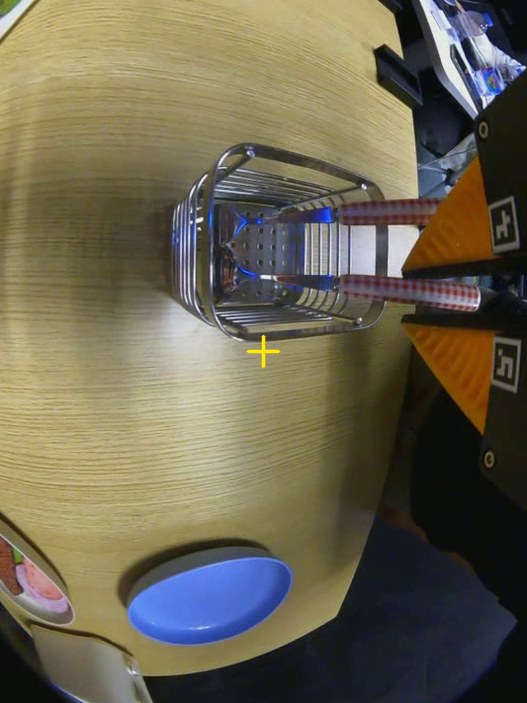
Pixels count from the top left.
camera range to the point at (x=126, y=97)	13.2 cm
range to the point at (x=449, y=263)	9.2 cm
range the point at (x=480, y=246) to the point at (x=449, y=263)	2.0 cm
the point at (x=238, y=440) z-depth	24.8 cm
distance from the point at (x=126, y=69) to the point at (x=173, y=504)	31.2 cm
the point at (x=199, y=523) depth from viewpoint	25.3 cm
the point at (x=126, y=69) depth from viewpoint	12.4 cm
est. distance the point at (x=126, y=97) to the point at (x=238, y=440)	25.7 cm
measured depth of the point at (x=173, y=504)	23.4 cm
